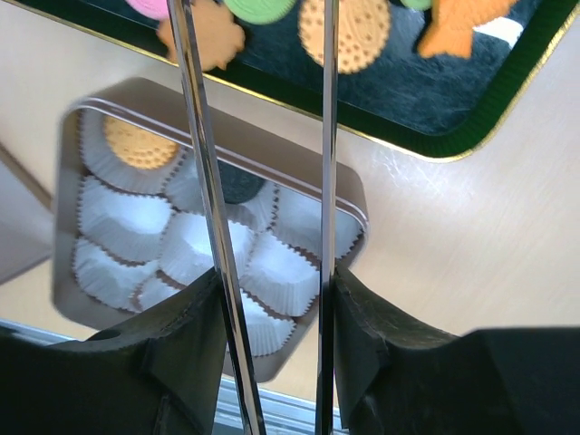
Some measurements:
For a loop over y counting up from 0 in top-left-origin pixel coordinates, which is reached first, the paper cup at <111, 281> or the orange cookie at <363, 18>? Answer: the orange cookie
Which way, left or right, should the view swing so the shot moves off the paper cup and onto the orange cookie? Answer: right
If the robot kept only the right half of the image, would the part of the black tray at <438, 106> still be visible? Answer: yes
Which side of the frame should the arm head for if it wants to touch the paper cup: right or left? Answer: left
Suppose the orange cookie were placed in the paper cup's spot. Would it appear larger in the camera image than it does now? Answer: no
